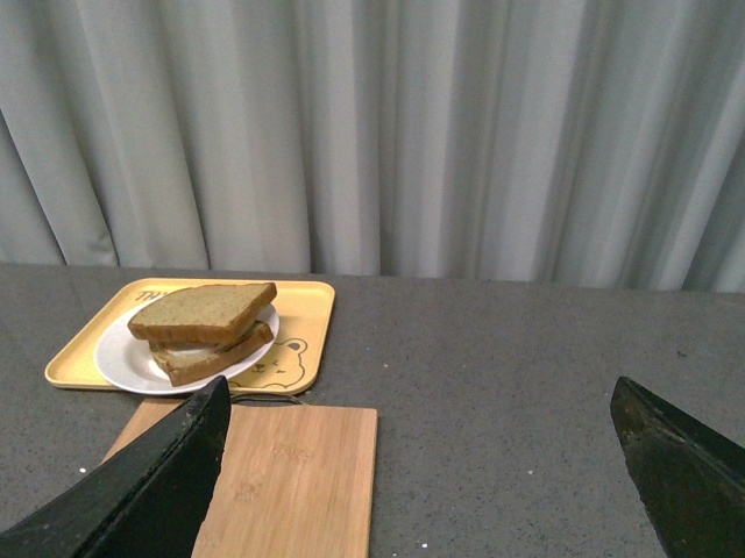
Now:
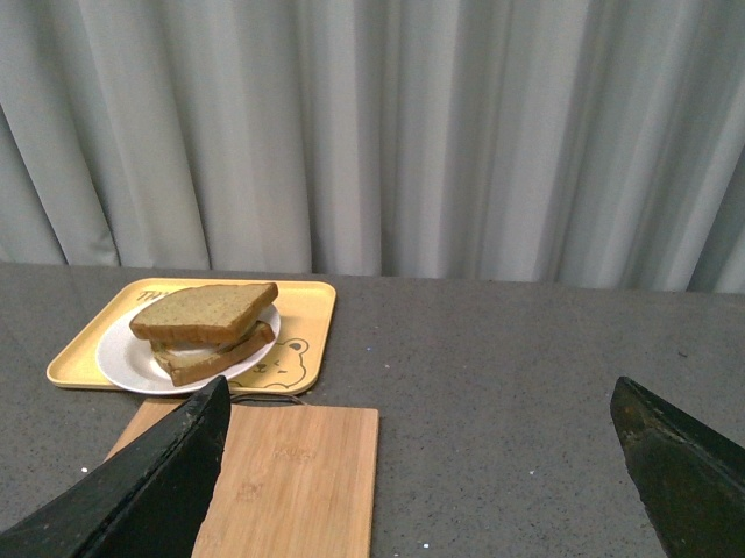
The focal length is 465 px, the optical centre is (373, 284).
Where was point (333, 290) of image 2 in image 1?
[332, 289]
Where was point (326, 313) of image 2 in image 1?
[325, 313]
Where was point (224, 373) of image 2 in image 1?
[223, 373]
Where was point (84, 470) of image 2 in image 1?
[82, 470]
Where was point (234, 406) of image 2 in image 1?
[233, 406]
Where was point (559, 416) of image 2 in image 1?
[558, 416]
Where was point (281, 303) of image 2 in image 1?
[279, 303]
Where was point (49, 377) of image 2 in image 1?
[47, 377]
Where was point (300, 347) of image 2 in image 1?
[299, 346]
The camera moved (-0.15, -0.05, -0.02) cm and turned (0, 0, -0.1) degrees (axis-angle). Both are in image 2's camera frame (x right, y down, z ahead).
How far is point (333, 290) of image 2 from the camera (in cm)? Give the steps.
In image 1: (332, 289)
Lens distortion: small
Corrected for the turn = (332, 289) rotated by (0, 0, 0.1) degrees = (332, 289)
Parallax in x = 332 - 333 = -1 px, too small to triangulate
Estimated depth ≈ 66.8 cm
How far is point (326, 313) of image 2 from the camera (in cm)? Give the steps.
In image 1: (325, 313)
Lens distortion: small
Corrected for the turn = (325, 313) rotated by (0, 0, 0.1) degrees = (325, 313)
Parallax in x = 325 - 326 = -1 px, too small to triangulate
Estimated depth ≈ 62.8 cm
